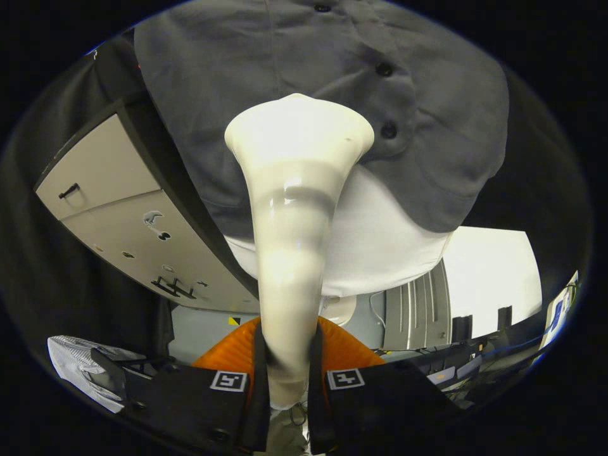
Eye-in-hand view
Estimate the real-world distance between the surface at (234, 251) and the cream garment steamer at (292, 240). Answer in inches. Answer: Approximately 9.0 inches.
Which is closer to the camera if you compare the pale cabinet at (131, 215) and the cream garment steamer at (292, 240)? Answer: The cream garment steamer.
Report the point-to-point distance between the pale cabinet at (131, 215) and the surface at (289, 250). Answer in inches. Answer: Approximately 13.7 inches.
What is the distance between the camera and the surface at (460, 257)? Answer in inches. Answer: Approximately 19.3 inches.
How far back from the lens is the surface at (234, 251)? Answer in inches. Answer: Approximately 12.1 inches.
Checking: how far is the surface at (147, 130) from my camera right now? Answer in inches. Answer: Approximately 6.6 inches.
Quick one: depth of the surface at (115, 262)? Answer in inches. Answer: Approximately 18.2 inches.
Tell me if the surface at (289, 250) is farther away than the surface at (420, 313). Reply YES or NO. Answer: NO.
